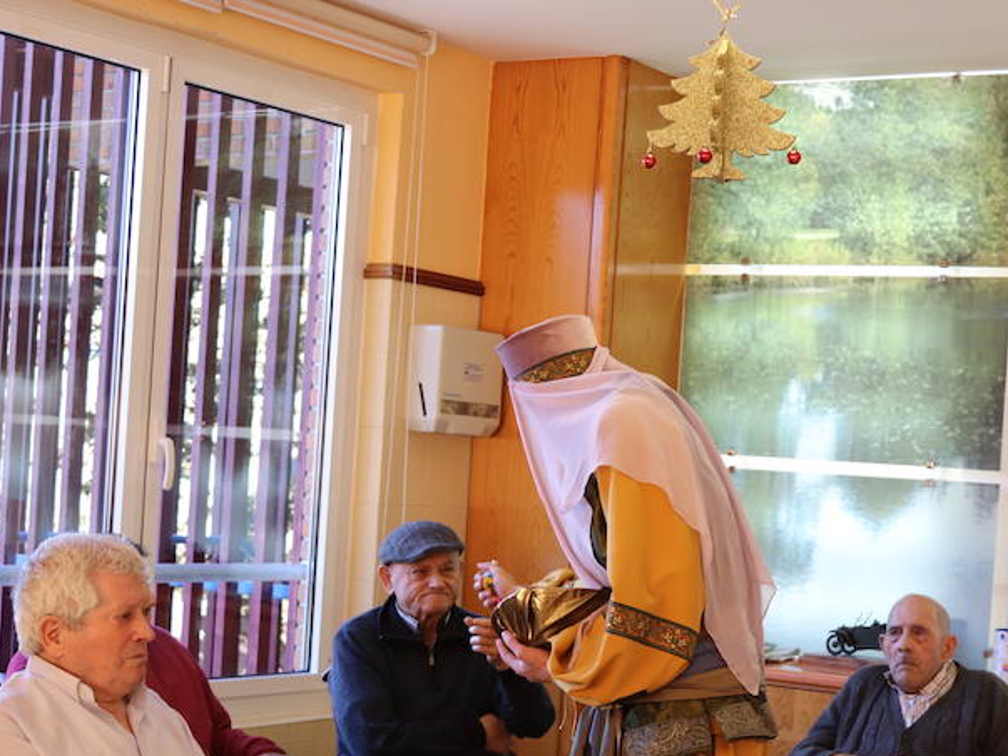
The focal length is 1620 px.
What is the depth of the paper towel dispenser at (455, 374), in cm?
498.8
